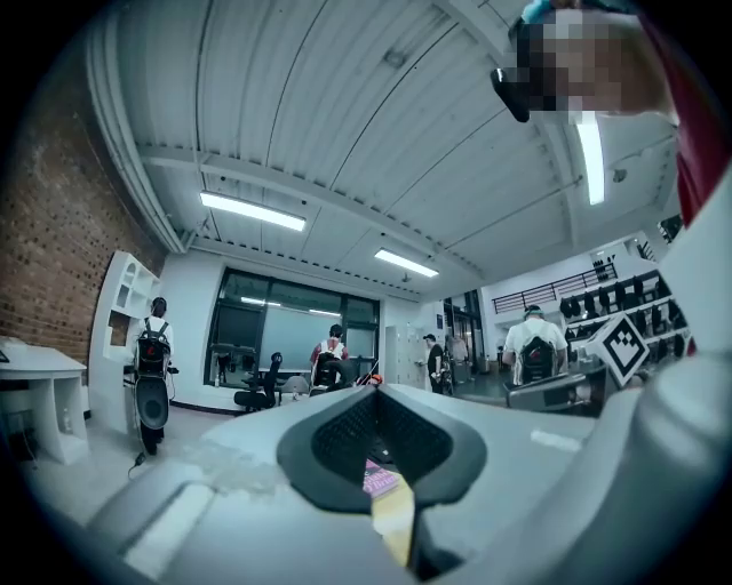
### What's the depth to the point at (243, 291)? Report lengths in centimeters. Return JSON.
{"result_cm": 289.1}

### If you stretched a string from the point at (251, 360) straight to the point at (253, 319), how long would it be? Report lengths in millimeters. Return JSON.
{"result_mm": 760}

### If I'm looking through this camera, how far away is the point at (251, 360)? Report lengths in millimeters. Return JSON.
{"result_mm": 2651}

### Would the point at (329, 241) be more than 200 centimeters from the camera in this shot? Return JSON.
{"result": true}

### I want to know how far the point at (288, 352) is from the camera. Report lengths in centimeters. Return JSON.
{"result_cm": 306.5}

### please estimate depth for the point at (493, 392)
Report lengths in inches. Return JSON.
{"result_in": 118.3}

